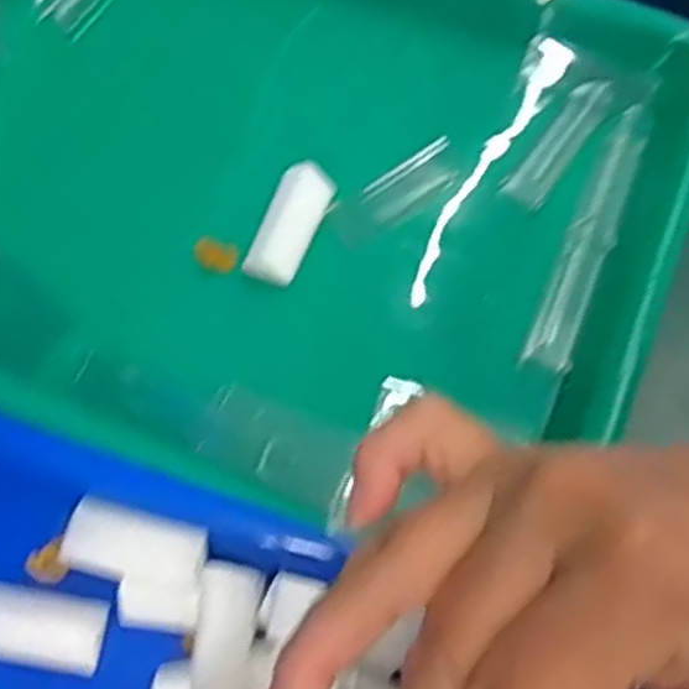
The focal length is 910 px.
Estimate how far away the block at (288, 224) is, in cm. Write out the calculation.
Edges: (317, 165), (260, 281)
Actual size ≈ 5.0 cm
Apparent size = √((317 - 260)² + (281 - 165)²) = 129 px
Distance from the camera = focal length · actual size / apparent size = 910 · 5.0 / 129 = 35.3 cm
